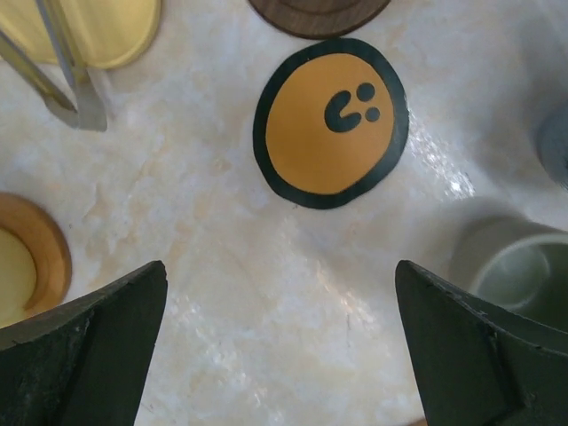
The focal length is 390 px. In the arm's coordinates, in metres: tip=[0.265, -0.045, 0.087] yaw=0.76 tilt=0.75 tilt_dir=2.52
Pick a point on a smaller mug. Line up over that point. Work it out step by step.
Smaller mug: at (538, 270)
Where the gripper would land: (306, 234)
Gap right in the picture ≈ 0.123 m
Gap up in the picture ≈ -0.014 m
Picture right, in the arm's axes = (cos(yaw), sin(yaw)) = (cos(0.76), sin(0.76)) = (0.725, 0.689)
Picture up, in the arm's axes = (-sin(yaw), cos(yaw)) = (-0.689, 0.725)
Move = gap right × picture right + gap up × picture up = 0.123 × (0.725, 0.689) + (-0.014) × (-0.689, 0.725) = (0.099, 0.075) m
Goal = tip + move = (0.265, -0.045) + (0.099, 0.075) = (0.364, 0.030) m
Distance to move = √(0.099² + 0.075²) = 0.124 m
Already lined up (within 0.02 m)? 0.124 ≥ 0.02, so no
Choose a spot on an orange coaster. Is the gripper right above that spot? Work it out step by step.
Orange coaster: at (331, 115)
Where the gripper would land: (306, 234)
Gap right in the picture ≈ 0.014 m
Gap up in the picture ≈ 0.065 m
Picture right, in the arm's axes = (cos(yaw), sin(yaw)) = (cos(0.76), sin(0.76)) = (0.725, 0.689)
Picture up, in the arm's axes = (-sin(yaw), cos(yaw)) = (-0.689, 0.725)
Move = gap right × picture right + gap up × picture up = 0.014 × (0.725, 0.689) + 0.065 × (-0.689, 0.725) = (-0.035, 0.057) m
Goal = tip + move = (0.265, -0.045) + (-0.035, 0.057) = (0.230, 0.012) m
Distance to move = √((-0.035)² + 0.057²) = 0.067 m
Lined up (within 0.02 m)? 0.067 ≥ 0.02, so no
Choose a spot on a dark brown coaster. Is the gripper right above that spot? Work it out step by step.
Dark brown coaster: at (315, 19)
Where the gripper would land: (306, 234)
Gap right in the picture ≈ 0.006 m
Gap up in the picture ≈ 0.113 m
Picture right, in the arm's axes = (cos(yaw), sin(yaw)) = (cos(0.76), sin(0.76)) = (0.725, 0.689)
Picture up, in the arm's axes = (-sin(yaw), cos(yaw)) = (-0.689, 0.725)
Move = gap right × picture right + gap up × picture up = 0.006 × (0.725, 0.689) + 0.113 × (-0.689, 0.725) = (-0.074, 0.086) m
Goal = tip + move = (0.265, -0.045) + (-0.074, 0.086) = (0.191, 0.041) m
Distance to move = √((-0.074)² + 0.086²) = 0.113 m
Lined up (within 0.02 m)? 0.113 ≥ 0.02, so no
